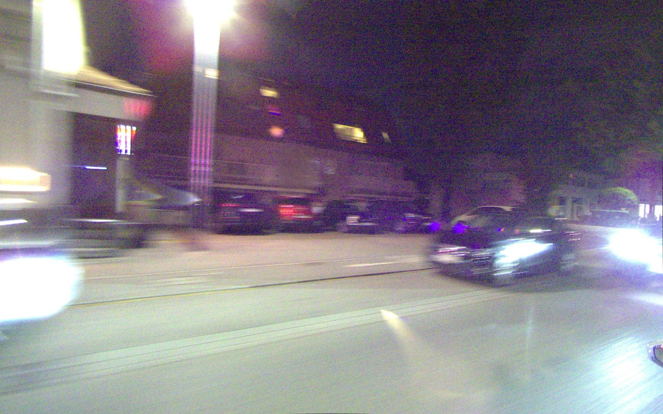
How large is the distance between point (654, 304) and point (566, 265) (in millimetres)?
2652

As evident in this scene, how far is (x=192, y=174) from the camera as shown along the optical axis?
19.2 meters

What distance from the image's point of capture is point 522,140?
2061 centimetres

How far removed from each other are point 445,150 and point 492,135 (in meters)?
4.62

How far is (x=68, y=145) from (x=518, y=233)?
1095 cm

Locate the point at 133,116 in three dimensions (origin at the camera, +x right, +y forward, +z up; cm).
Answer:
(-566, 958, 251)

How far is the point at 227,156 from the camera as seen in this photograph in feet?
66.8

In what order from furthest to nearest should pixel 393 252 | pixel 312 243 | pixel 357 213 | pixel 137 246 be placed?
1. pixel 357 213
2. pixel 312 243
3. pixel 393 252
4. pixel 137 246

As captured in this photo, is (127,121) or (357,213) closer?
(127,121)

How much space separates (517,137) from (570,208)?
28.1 metres

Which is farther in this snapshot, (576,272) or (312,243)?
(312,243)

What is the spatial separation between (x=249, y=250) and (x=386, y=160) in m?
18.0

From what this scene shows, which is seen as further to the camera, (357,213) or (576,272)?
(357,213)

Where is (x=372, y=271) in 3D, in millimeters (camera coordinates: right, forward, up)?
(825, 7313, -1279)

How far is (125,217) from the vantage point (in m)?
7.87

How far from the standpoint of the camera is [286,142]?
873 inches

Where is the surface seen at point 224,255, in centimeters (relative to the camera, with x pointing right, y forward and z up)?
(-266, 827, -107)

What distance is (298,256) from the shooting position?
8571 mm

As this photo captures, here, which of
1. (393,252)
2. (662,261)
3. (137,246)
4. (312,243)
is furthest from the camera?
(312,243)

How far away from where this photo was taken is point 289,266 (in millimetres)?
7478

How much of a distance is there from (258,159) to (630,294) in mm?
18662

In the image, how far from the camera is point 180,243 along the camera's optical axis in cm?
914

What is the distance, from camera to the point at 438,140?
1934 cm
